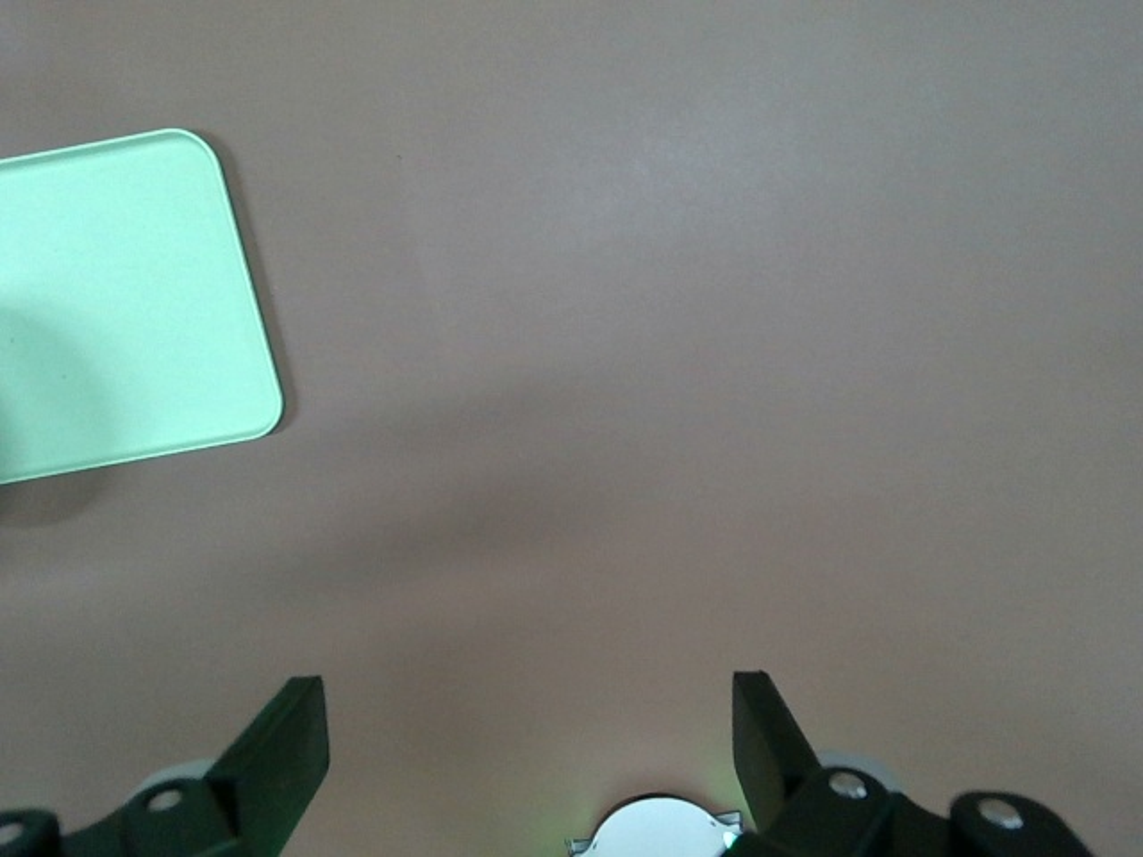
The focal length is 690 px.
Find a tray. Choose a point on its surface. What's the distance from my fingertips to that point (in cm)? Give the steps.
Where the fingertips would meet: at (530, 682), depth ≈ 16.4 cm
Tray: at (133, 334), depth ≈ 60.3 cm
Forward = object depth - fingertip depth = 60.3 - 16.4 = 43.9 cm
Right of the fingertips ≈ -37.9 cm
Down from the fingertips ≈ -14.5 cm
Distance = sqrt(forward^2 + right^2 + down^2) = sqrt(43.9^2 + (-37.9)^2 + (-14.5)^2) = 59.8 cm
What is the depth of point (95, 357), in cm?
60.7
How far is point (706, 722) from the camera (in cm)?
69.6
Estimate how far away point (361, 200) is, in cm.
58.4
